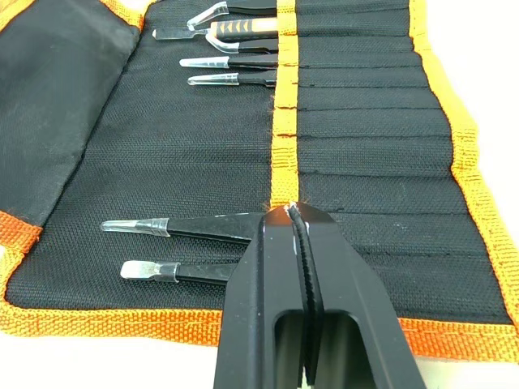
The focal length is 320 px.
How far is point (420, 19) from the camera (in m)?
0.164
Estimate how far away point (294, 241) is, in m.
0.074
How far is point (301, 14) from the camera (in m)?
0.174
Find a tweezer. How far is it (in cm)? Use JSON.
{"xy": [265, 79], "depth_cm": 15.5}
